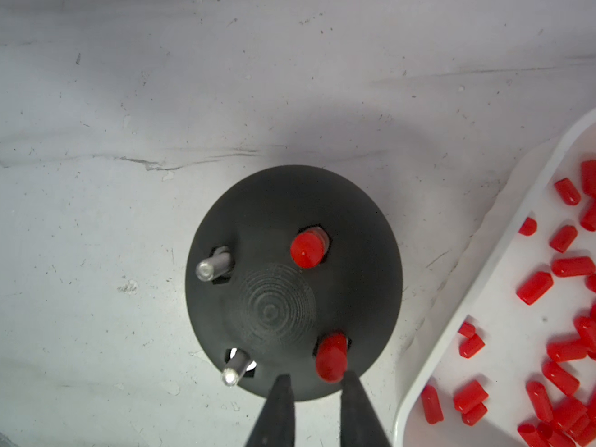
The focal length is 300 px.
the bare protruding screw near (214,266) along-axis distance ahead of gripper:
34mm
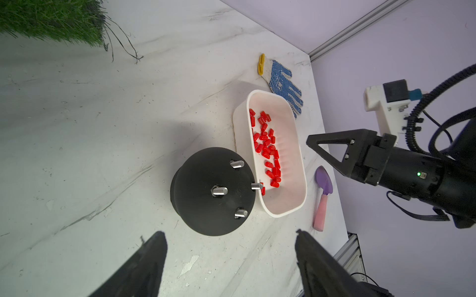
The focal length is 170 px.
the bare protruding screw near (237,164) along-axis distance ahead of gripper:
117mm
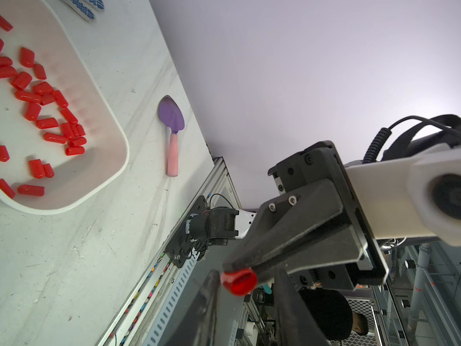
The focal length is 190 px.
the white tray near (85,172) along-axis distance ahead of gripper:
213mm
